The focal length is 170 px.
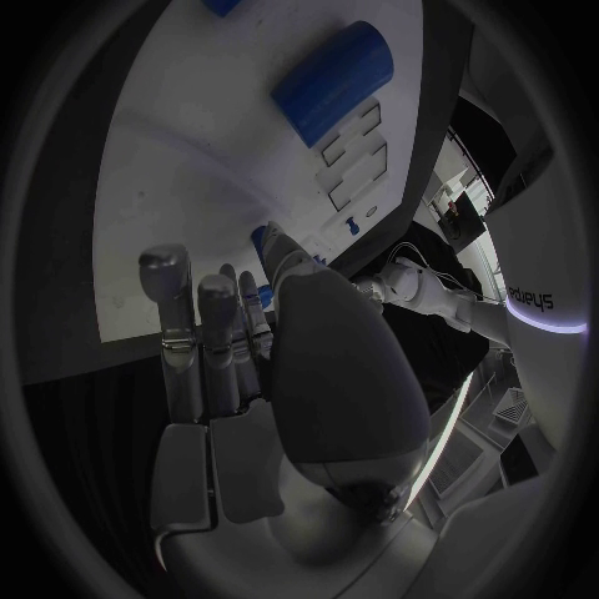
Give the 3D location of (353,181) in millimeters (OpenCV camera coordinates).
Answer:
(56, -88, 138)

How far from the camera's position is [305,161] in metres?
0.118

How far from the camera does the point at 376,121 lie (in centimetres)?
9.2

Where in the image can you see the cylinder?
(330,81)

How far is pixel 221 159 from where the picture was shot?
82 millimetres

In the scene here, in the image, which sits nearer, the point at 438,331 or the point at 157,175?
the point at 157,175

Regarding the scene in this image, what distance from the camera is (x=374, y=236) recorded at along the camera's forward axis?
0.400m

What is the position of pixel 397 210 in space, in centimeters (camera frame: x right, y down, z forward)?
(23.2, -16.0, 31.8)

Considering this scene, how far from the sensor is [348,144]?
4.13 inches

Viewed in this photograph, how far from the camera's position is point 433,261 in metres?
1.100

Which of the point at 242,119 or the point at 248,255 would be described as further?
the point at 248,255

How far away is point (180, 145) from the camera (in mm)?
61

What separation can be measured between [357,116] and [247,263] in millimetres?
148

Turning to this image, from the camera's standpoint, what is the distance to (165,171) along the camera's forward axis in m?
0.063

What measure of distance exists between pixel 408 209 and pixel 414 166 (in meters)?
0.203

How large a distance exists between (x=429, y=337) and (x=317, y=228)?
51.53 inches

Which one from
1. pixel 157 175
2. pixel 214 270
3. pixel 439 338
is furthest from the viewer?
pixel 439 338

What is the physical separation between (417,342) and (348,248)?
3.446 ft
